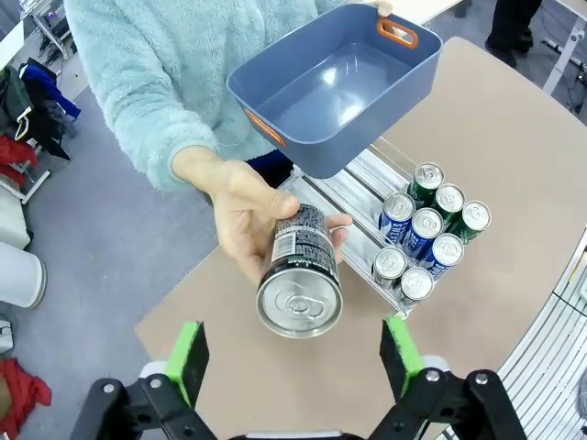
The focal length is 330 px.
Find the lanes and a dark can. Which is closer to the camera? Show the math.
Lanes: pixel (353, 196), depth ≈ 68.0 cm
Dark can: pixel (300, 285), depth ≈ 19.1 cm
Depths: 19.1 < 68.0
Closer to the camera: dark can
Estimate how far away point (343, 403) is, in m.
0.55
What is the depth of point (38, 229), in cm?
199.5
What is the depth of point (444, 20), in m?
2.00
